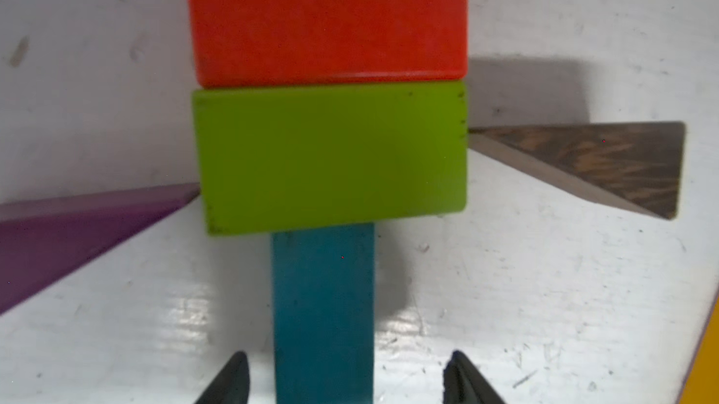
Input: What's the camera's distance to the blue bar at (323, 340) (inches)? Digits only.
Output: 3.7
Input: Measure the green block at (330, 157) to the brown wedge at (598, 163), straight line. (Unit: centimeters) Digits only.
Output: 7.0
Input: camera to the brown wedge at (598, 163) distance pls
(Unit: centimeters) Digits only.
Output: 8.5
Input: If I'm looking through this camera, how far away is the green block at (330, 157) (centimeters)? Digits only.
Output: 7.3
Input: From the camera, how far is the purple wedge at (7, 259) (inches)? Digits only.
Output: 2.5
